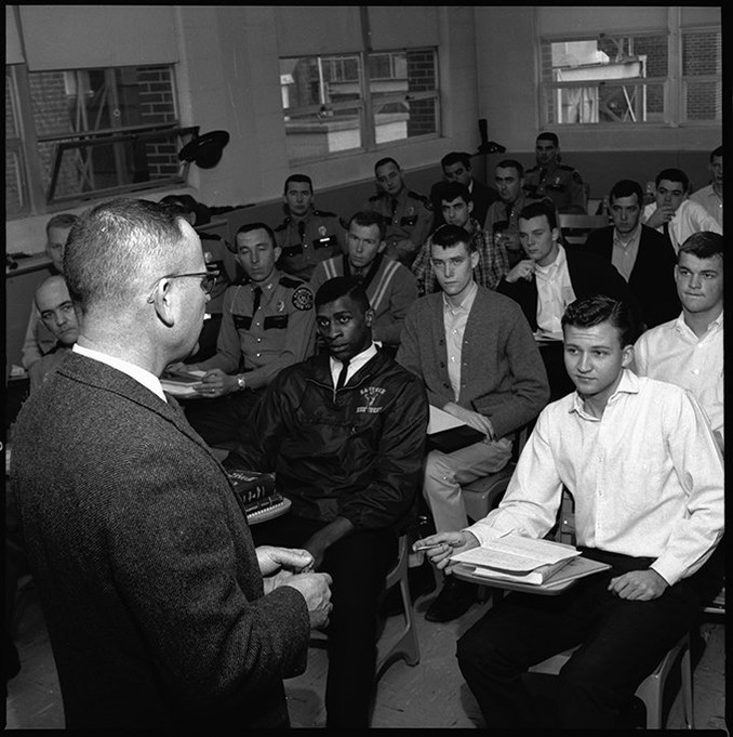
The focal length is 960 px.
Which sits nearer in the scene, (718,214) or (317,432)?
(317,432)

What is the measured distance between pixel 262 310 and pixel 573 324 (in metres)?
2.31

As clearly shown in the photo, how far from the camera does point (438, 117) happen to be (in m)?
11.4

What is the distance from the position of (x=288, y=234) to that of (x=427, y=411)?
427cm

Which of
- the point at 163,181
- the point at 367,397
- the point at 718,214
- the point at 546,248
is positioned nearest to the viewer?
the point at 367,397

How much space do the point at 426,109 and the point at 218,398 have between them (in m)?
7.45

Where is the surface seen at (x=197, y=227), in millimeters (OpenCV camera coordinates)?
(-1350, -1121, 7668)

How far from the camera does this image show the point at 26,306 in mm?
6523

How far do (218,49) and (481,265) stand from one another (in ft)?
12.4

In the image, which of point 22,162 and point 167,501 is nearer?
point 167,501

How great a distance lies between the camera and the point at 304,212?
24.4ft

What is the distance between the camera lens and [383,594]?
10.5 feet

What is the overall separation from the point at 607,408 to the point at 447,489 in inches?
39.9

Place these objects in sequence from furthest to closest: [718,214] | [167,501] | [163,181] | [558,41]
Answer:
1. [558,41]
2. [163,181]
3. [718,214]
4. [167,501]

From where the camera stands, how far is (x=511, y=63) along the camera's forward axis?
11.4 metres

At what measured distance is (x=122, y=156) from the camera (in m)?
7.65

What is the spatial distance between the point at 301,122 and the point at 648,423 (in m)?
7.30

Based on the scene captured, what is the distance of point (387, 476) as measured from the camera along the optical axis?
3289 mm

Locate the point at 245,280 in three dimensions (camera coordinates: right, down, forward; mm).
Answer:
(-651, -473, 5195)

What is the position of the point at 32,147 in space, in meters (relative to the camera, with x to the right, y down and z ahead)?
(-2.39, -1.58, 6.88)

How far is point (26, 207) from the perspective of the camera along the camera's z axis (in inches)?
268

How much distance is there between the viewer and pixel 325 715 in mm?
3092
